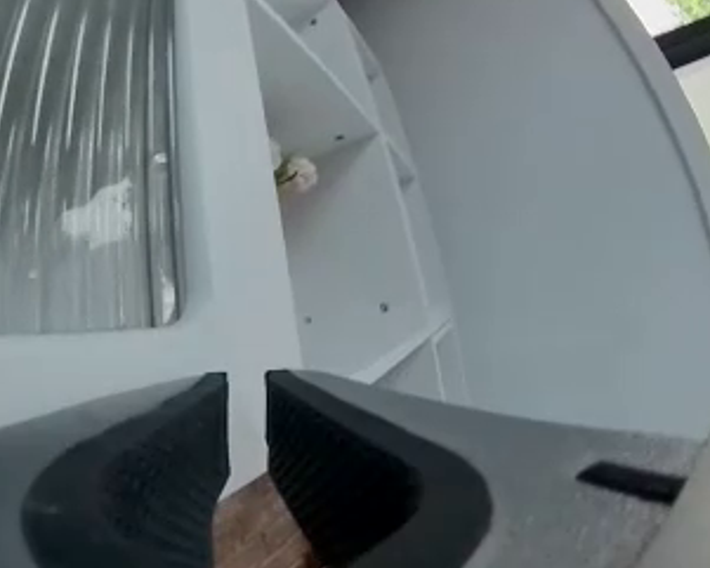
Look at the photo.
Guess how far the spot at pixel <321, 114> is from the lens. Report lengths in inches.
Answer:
Roughly 17.7 in
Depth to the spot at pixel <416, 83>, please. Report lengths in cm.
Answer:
Roughly 111.6 cm
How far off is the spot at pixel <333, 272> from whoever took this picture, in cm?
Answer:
Roughly 57.4 cm
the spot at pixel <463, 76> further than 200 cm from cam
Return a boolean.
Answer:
False
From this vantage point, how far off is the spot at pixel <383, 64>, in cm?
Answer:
Roughly 114.9 cm
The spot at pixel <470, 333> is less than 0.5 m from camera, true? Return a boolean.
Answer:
False
